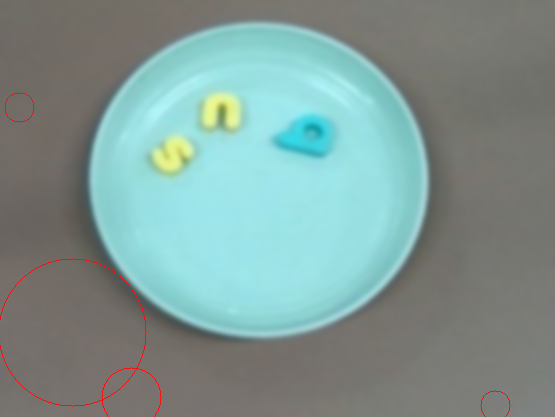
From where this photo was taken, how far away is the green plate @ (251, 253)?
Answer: about 50.3 cm
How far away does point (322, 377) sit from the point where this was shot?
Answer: about 48.3 cm
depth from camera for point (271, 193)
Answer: about 51.6 cm
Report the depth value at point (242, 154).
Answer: about 52.4 cm
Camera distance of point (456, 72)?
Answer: about 55.3 cm
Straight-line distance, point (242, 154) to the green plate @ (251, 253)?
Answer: about 6.5 cm
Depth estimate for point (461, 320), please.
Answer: about 49.8 cm
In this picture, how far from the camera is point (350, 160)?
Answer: about 52.4 cm
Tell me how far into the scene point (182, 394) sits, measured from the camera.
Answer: about 47.5 cm
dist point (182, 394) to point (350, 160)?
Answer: about 17.5 cm
